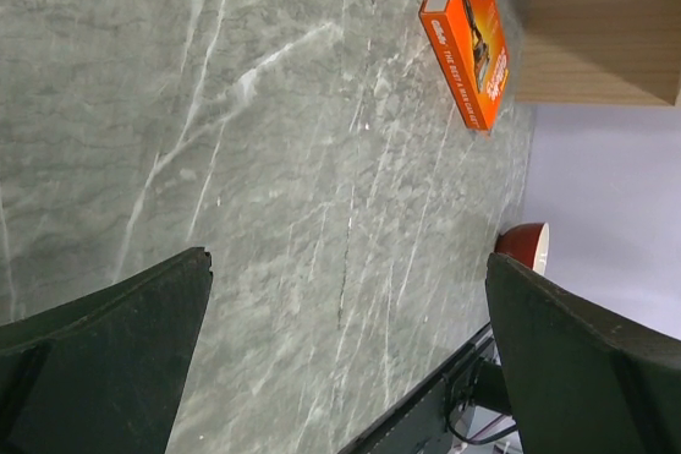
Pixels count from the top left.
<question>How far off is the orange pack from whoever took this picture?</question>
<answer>~402 millimetres</answer>
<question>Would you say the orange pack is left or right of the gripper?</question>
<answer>Right</answer>
